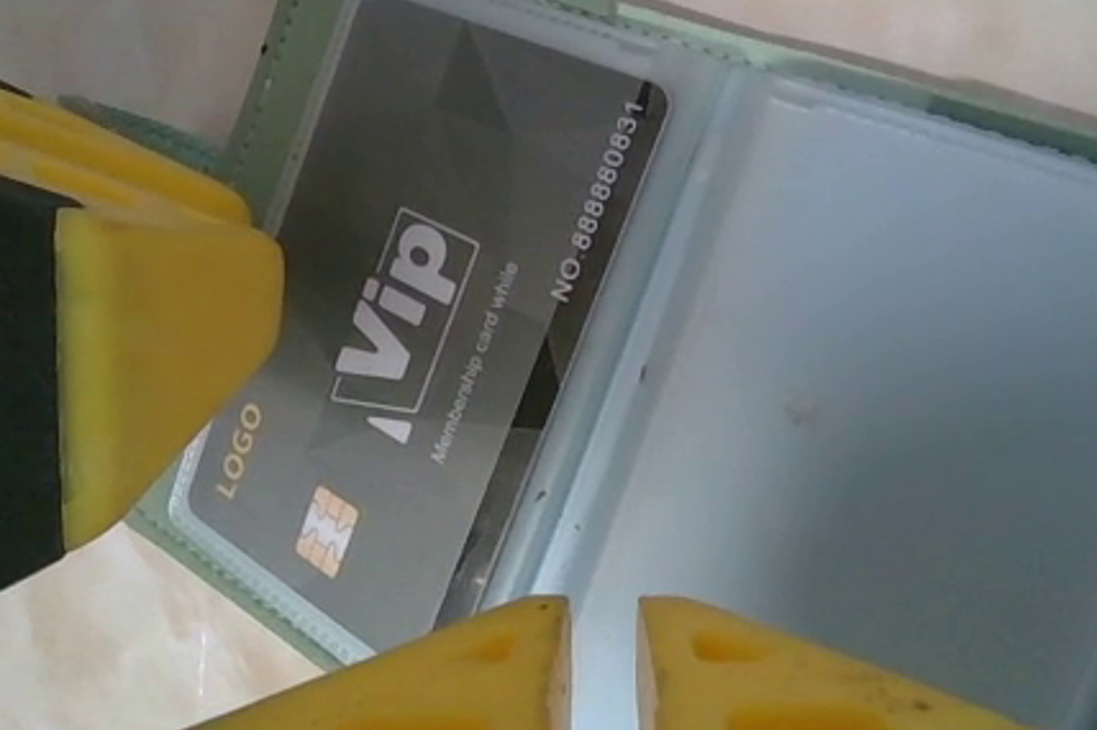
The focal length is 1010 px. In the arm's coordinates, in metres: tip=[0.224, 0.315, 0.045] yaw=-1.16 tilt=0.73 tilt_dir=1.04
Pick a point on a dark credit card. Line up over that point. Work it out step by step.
Dark credit card: pixel (478, 157)
Spot straight below the gripper: (716, 590)
Gap right in the image ≈ -0.033 m
Gap up in the image ≈ 0.055 m
Image right, in the arm's axes = (cos(yaw), sin(yaw)) = (cos(-1.16), sin(-1.16)) = (0.399, -0.917)
Image up, in the arm's axes = (-sin(yaw), cos(yaw)) = (0.917, 0.399)
Move = gap right * image right + gap up * image up = -0.033 * (0.399, -0.917) + 0.055 * (0.917, 0.399) = (0.037, 0.052) m
New position = tip + move = (0.224, 0.315) + (0.037, 0.052) = (0.261, 0.367) m
Distance to move = sqrt(0.037^2 + 0.052^2) = 0.064 m
Lined up to begin with (within 0.02 m)? 0.064 >= 0.02, so no
